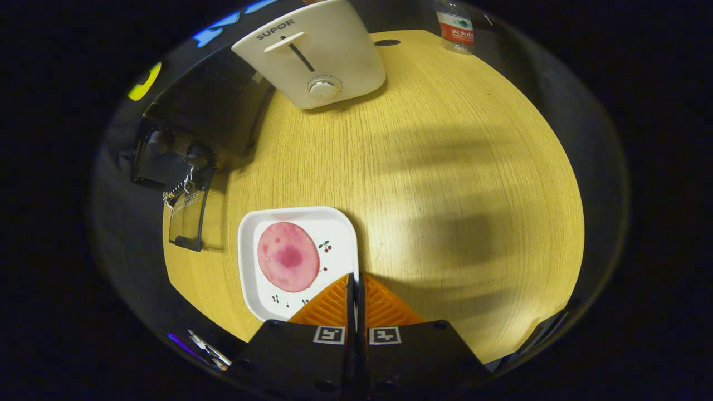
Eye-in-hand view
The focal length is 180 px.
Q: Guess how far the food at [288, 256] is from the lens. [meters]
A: It's about 0.168 meters away.
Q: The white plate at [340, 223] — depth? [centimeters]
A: Close to 16.2 centimeters.
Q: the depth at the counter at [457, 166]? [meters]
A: The camera is 0.140 meters from the counter at [457, 166].
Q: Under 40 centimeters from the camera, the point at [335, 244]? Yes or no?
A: Yes
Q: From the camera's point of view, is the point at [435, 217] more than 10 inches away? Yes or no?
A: No
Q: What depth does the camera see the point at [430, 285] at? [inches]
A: I'd say 5.1 inches.
